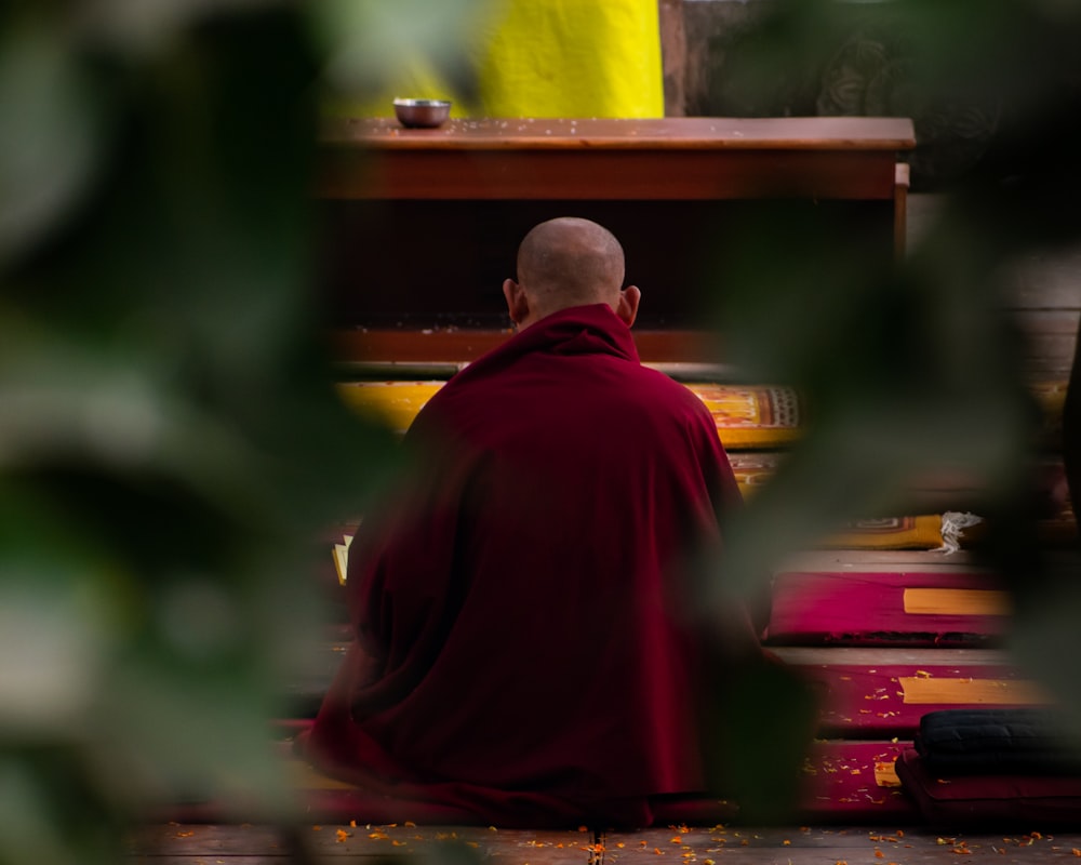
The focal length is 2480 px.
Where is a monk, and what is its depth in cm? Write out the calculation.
Pixel: (536, 573)
Edges: (484, 824), (605, 231)
Size in pixels = √((605 − 484)² + (824 − 231)²) = 605 px
Actual size ≈ 86.0 cm
Distance = focal length × actual size / size in pixels = 2480 × 86.0 / 605 = 352.5 cm
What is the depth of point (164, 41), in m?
1.005
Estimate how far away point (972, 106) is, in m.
1.019
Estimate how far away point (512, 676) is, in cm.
362.7
